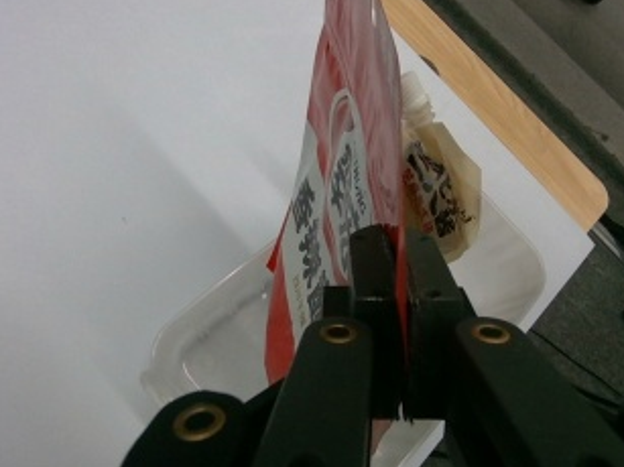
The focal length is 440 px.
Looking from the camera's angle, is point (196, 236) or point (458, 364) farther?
point (196, 236)

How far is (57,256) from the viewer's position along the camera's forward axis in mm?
320

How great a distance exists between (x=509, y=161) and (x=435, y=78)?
0.114 metres

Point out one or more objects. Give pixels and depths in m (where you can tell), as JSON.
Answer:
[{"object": "clear container", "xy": [212, 325]}, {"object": "smaller tan sachet", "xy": [438, 181], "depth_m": 0.262}, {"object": "red pouch", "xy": [342, 193]}]

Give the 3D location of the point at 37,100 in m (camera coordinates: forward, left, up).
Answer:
(0.358, 0.211, 0.103)

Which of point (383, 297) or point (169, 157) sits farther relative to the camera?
point (169, 157)

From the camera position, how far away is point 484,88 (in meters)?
0.485

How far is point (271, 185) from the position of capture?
14.57 inches

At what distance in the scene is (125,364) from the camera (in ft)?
0.997

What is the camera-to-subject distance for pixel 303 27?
43.6 cm

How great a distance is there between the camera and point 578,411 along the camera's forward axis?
0.170 feet

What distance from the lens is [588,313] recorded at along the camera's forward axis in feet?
3.653

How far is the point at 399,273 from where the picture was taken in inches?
3.42

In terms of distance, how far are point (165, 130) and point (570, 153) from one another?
0.423 meters

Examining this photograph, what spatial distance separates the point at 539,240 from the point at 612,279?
0.991 meters

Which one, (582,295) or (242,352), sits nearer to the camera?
(242,352)

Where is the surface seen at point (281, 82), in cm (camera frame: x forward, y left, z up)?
(40.8, 2.7, 13.9)

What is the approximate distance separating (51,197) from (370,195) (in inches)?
11.77
